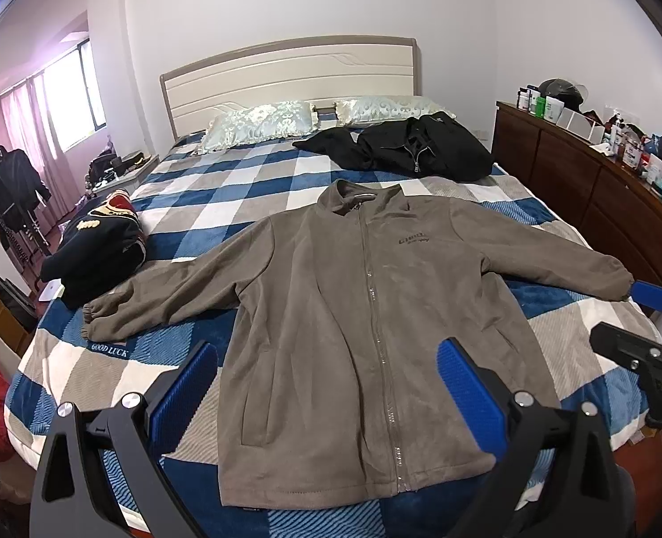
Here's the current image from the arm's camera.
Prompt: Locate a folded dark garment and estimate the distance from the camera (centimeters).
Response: <102, 245>, 49 centimetres

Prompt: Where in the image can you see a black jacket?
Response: <422, 152>

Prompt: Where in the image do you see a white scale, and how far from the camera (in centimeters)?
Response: Not in this picture

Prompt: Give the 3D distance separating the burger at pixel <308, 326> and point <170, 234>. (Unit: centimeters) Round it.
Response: Not in the image

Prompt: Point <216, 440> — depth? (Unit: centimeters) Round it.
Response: 29

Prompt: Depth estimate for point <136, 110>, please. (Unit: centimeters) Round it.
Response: 142

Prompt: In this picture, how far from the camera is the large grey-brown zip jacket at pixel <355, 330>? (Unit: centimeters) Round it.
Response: 42

